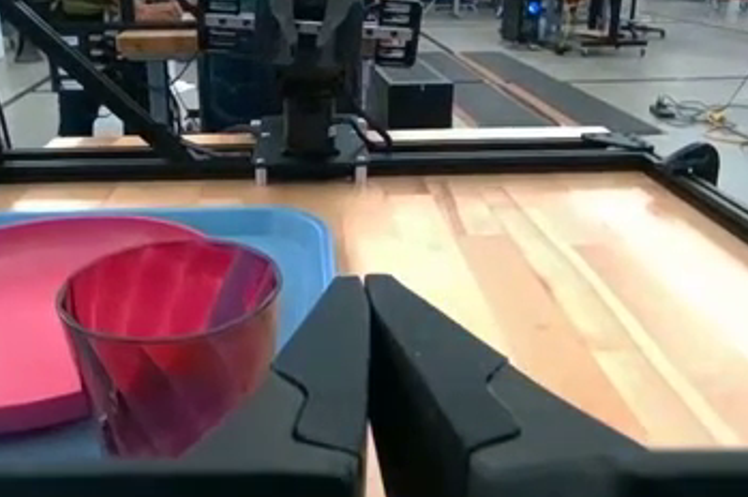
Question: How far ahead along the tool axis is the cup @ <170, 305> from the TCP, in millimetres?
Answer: 185 millimetres.

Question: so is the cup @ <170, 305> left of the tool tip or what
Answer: Yes.

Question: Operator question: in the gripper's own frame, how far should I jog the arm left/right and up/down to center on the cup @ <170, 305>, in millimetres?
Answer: Left 74 millimetres and down 105 millimetres.

